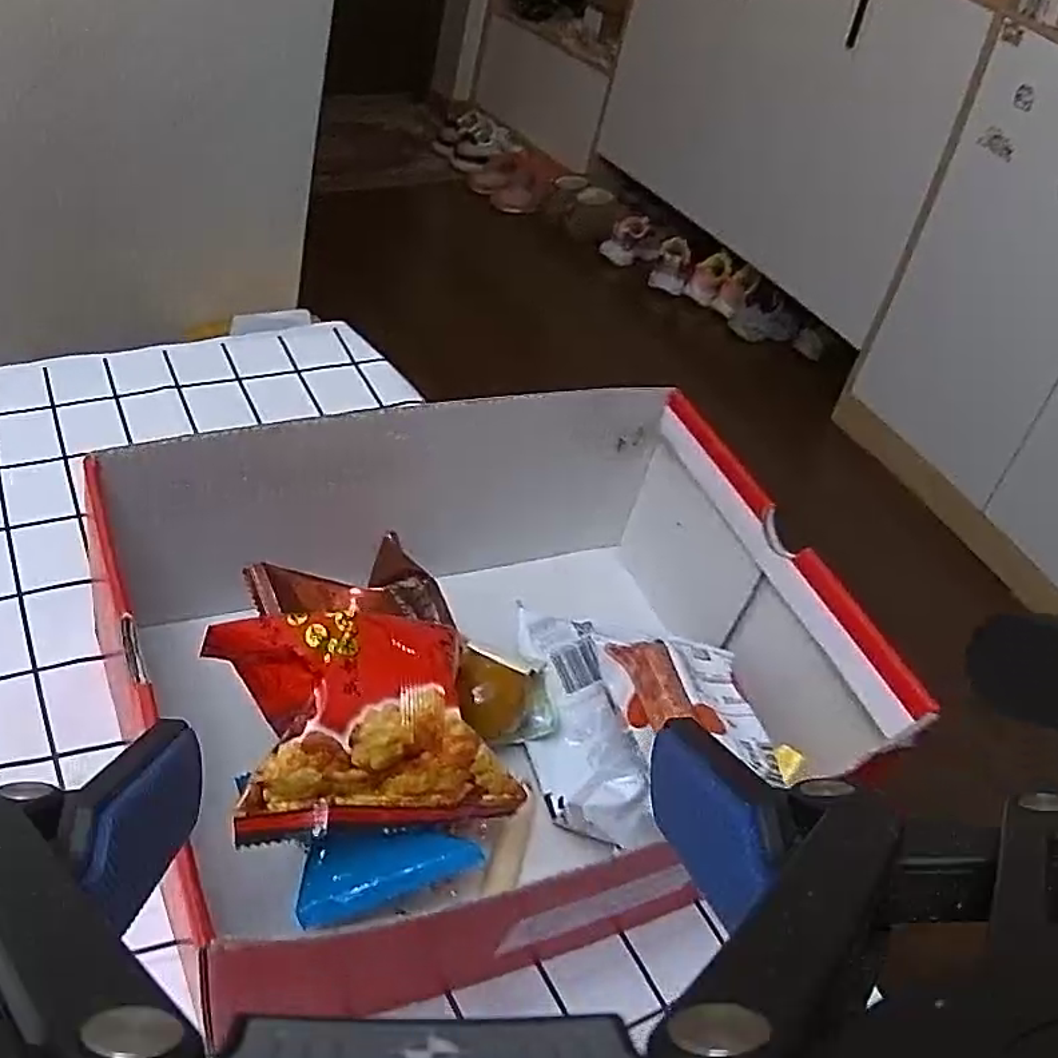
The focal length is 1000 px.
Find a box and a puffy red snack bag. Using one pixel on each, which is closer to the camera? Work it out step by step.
Box: at (612, 509), depth ≈ 51.9 cm
Puffy red snack bag: at (353, 691), depth ≈ 31.8 cm
Compare the depths: 31.8 < 51.9
Answer: puffy red snack bag
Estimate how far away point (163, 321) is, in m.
1.396
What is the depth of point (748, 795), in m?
0.111
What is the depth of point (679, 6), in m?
2.161
